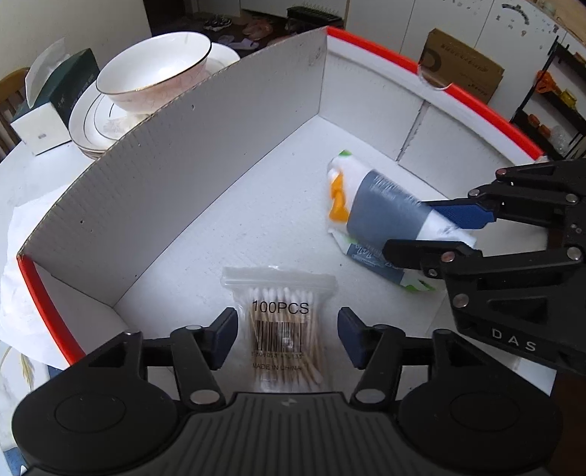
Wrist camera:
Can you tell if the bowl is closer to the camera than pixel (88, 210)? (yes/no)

no

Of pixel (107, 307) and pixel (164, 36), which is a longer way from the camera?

pixel (164, 36)

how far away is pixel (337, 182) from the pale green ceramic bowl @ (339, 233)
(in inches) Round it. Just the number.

pale green ceramic bowl not found

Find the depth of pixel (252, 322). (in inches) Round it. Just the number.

7

